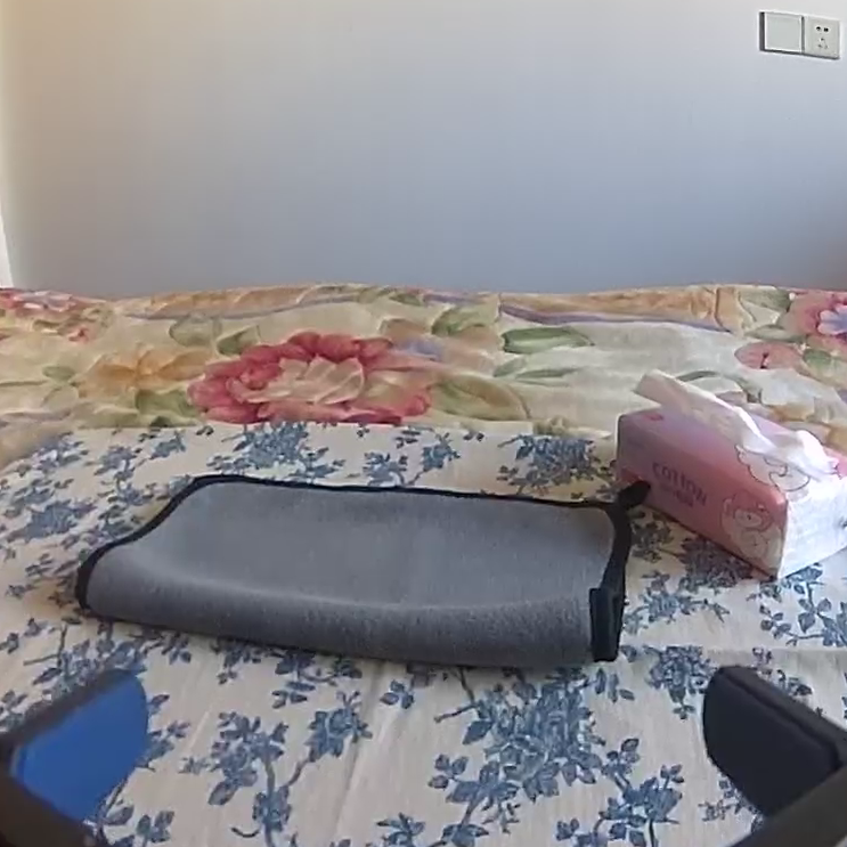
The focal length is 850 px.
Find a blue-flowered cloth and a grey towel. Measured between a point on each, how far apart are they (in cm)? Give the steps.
Blue-flowered cloth: pixel (295, 775), depth ≈ 34.5 cm
Grey towel: pixel (345, 570), depth ≈ 48.5 cm
Offset in the image plane ≈ 7.5 cm
Depth offset = 48.5 − 34.5 = 14.0 cm
Straight-line distance = √(offset in the image plane² + depth offset²) = √(7.5² + 14.0²) = 15.9 cm
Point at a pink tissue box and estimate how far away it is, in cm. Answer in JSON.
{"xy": [782, 518], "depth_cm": 45.2}
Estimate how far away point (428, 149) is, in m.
1.706
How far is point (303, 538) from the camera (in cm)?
52.1
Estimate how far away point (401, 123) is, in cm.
169.0
